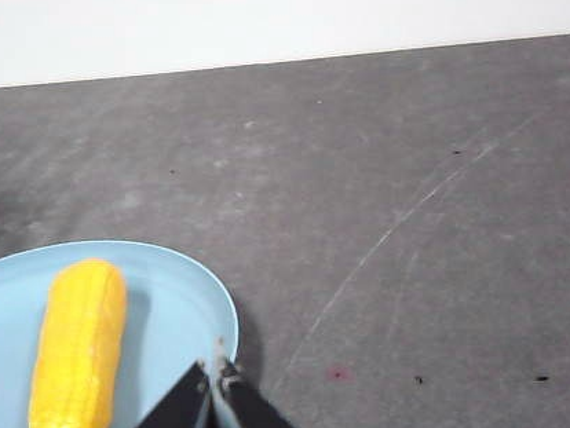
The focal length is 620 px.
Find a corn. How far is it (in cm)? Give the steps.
Position in the image: (84, 319)
Endpoints: (36, 362), (115, 373)
Size in pixels = sqrt((115 - 36)**2 + (373 - 362)**2) = 80 px
Physical size ~ 3.6 cm
Distance from the camera = focal length * physical size / size in pixels = 620 * 3.6 / 80 = 27.9 cm
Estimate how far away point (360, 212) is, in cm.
42.5
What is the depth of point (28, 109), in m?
0.720
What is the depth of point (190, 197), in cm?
48.2
